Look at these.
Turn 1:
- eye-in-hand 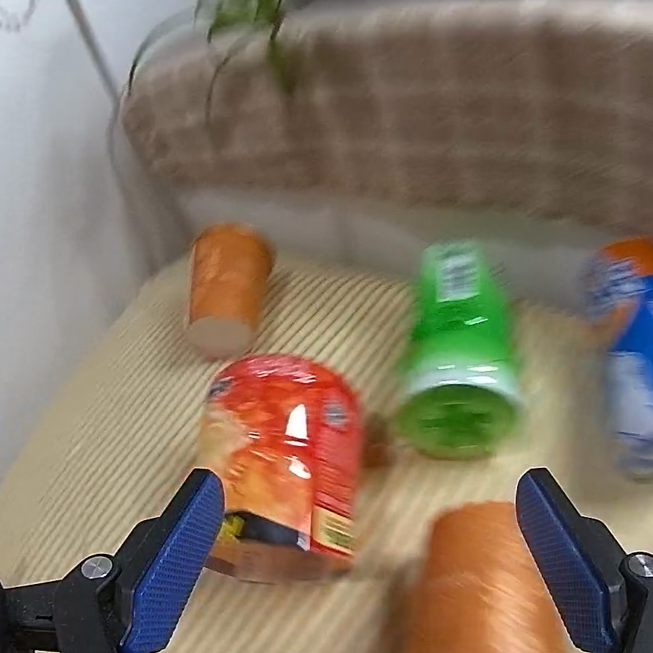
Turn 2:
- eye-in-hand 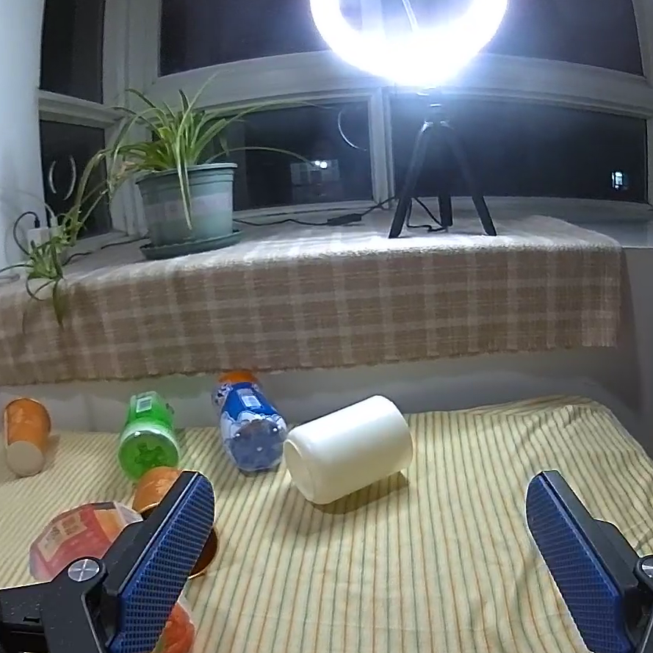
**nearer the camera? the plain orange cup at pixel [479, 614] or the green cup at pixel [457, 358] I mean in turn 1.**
plain orange cup

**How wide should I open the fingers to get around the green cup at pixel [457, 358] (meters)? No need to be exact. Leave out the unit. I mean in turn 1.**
0.06

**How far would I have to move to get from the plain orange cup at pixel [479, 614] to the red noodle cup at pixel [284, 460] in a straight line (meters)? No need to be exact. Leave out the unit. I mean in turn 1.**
0.10

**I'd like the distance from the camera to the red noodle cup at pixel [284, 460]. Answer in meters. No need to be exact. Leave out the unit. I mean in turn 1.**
0.18

